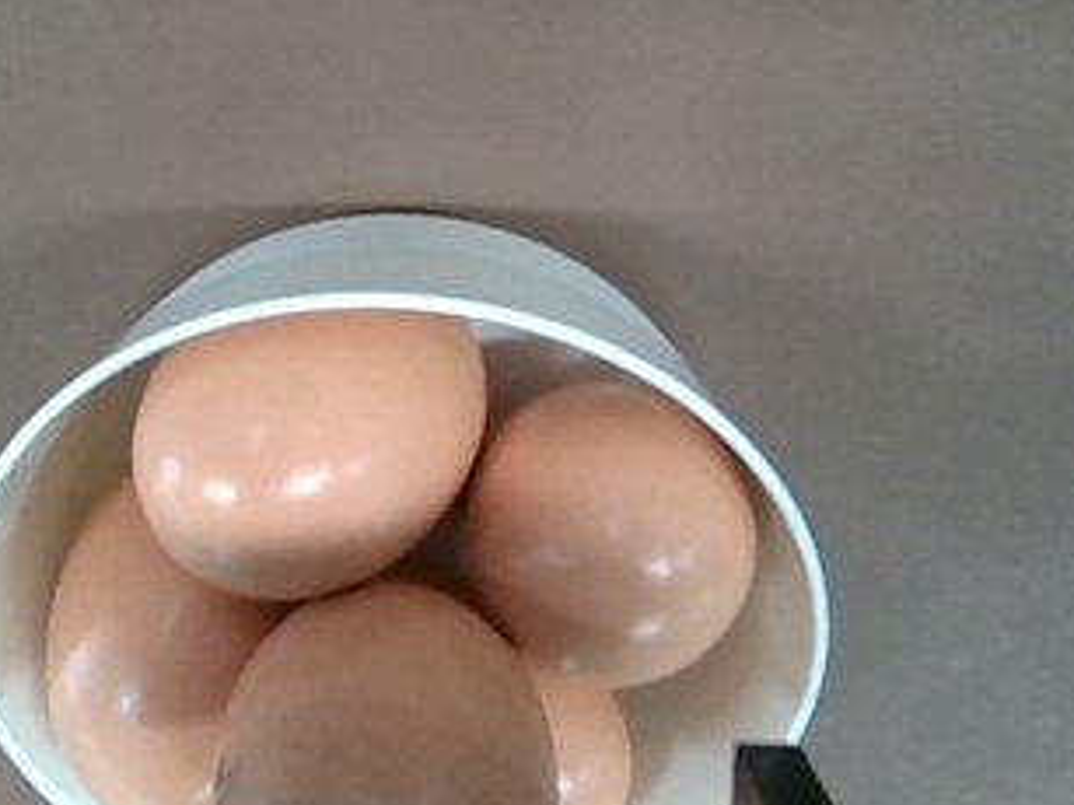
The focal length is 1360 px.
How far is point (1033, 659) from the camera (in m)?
0.236
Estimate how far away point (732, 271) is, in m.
0.203
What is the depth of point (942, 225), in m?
0.198
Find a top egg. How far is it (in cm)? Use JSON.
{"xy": [386, 782], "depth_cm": 15.2}
